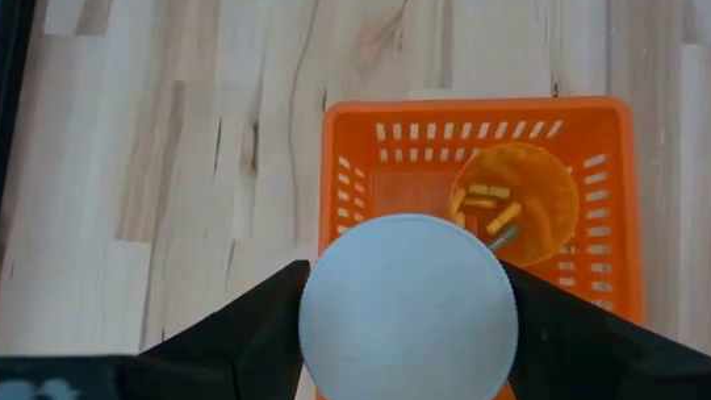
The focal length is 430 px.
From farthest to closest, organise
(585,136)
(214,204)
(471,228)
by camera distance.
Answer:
(214,204) → (471,228) → (585,136)

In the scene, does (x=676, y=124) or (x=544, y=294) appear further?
(x=676, y=124)

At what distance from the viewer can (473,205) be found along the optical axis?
0.201 meters

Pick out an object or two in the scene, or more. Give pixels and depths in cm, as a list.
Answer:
- bottle (409,323): 8.4 cm

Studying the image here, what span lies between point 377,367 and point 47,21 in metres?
0.287

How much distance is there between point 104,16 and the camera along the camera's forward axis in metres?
0.249

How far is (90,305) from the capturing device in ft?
0.748

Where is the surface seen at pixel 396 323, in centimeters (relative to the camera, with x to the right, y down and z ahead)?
(0.8, 2.4, 8.4)

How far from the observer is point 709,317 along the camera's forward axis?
0.618 feet

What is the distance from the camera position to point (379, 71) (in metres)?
0.223

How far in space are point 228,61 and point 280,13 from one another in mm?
39

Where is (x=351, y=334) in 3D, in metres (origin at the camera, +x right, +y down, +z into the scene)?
(-0.001, 0.027, 0.084)

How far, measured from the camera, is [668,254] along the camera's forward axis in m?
0.194

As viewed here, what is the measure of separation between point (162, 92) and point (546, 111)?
197 millimetres

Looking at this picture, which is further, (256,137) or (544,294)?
(256,137)

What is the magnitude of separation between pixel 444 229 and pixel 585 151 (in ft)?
0.363

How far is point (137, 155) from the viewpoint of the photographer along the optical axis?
0.235 m

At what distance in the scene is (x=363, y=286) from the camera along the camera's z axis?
0.085m
